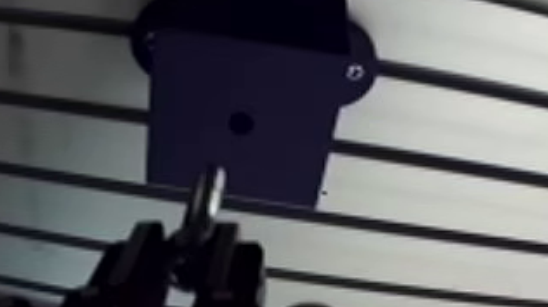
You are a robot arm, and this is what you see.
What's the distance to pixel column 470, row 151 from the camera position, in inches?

Estimated at 13.7 inches.

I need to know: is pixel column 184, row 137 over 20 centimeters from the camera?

Yes

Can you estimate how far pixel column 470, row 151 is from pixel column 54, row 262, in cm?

My estimate is 26.7 centimeters.

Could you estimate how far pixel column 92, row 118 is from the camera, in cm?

It's about 35.1 centimeters away.

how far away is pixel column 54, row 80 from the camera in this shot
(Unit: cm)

Somewhere near 33.8 centimeters.

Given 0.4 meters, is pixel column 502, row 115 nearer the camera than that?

Yes

